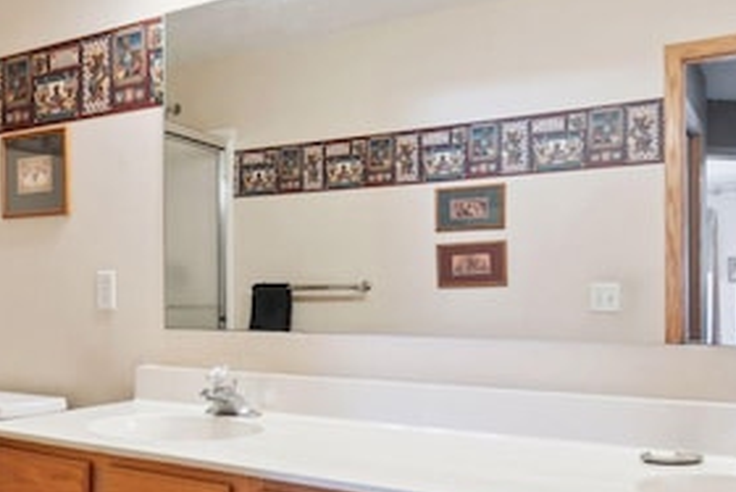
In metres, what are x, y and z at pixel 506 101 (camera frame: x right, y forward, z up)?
(0.29, 1.72, 0.31)

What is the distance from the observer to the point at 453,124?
1.76 meters

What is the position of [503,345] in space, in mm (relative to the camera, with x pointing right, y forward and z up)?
(290, 1679, -227)

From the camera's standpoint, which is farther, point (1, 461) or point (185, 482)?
point (1, 461)

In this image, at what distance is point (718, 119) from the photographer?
154 centimetres

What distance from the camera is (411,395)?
5.60 feet

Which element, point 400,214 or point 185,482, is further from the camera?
point 400,214

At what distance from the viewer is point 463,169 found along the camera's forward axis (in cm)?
174

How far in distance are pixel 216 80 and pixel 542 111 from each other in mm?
890

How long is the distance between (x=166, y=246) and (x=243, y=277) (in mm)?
272

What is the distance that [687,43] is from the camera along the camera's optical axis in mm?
1568

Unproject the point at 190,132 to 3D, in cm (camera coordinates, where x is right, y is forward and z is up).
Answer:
(-51, 210, 31)

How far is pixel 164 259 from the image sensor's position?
2114 millimetres

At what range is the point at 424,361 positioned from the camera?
69.4 inches

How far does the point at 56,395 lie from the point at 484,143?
1.53 metres

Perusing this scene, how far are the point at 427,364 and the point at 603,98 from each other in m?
0.68

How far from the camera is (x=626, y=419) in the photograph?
59.1 inches

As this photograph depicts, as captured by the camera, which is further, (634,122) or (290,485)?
(634,122)

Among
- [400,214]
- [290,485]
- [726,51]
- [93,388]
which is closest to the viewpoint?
[290,485]

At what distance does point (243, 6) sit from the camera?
2.04m

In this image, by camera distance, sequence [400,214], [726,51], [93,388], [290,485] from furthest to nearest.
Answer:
[93,388] > [400,214] > [726,51] > [290,485]

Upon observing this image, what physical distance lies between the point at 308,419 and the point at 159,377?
20.0 inches

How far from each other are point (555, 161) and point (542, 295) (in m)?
0.28
